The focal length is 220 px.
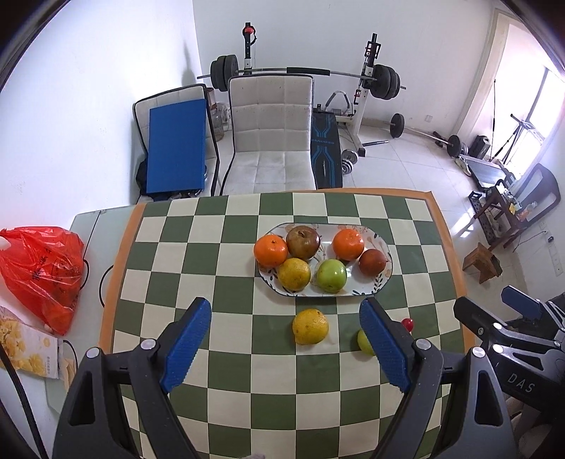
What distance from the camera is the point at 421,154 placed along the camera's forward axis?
1863mm

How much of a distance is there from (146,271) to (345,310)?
1.416ft

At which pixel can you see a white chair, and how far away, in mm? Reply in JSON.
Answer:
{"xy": [272, 141], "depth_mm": 1023}

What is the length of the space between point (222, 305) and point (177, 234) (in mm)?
205

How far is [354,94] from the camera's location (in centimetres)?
170.6

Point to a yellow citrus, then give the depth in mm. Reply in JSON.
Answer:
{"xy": [310, 325], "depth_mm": 316}

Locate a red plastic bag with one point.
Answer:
(42, 272)

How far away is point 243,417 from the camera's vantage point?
0.28 m

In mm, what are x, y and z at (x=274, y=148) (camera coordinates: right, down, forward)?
(-48, -472, 1058)

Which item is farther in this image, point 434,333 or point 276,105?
point 276,105

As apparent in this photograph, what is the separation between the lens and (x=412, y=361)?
65 millimetres

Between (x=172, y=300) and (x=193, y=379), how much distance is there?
0.16m

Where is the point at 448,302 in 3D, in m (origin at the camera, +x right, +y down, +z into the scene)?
(0.382, 0.147, 0.383)

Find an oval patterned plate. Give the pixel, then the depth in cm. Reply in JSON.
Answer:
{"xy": [371, 288], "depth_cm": 38.9}

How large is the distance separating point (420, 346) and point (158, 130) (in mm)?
1109

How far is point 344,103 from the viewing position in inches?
69.43

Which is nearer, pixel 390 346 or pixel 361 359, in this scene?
pixel 390 346

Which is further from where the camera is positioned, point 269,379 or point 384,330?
point 269,379

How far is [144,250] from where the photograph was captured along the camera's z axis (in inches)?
17.26

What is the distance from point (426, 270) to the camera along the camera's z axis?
16.76 inches

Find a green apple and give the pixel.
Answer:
(363, 341)

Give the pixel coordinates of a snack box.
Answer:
(25, 347)

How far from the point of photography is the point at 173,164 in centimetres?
84.5
